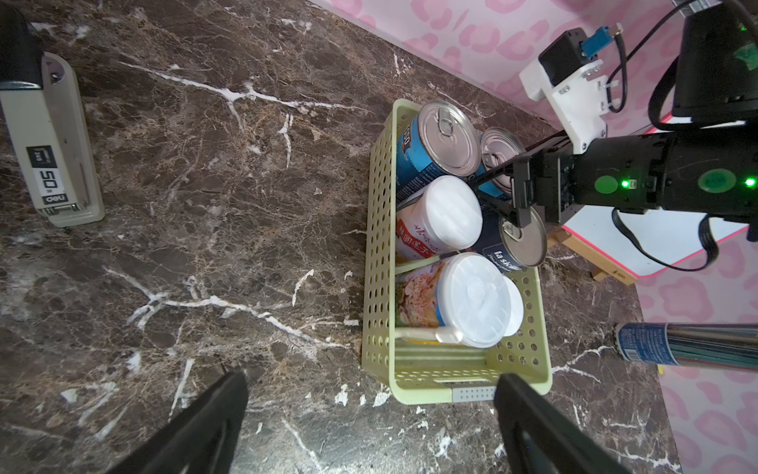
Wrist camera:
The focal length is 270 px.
Compared with the fingertips, the smaller blue-label can at <514, 247> sits off to the side by 6.1 inches right.
Depth aside, aligning with the large blue-label can at <438, 143> needs a move of 2.7 inches right and 1.8 inches up.
Along where the gripper points, the separation between its tips and the smaller blue-label can at <514, 247> is 7.3 inches.
The forward offset of the large blue-label can at <438, 143> from the gripper's fingertips along the gripper's axis is 8.5 inches.
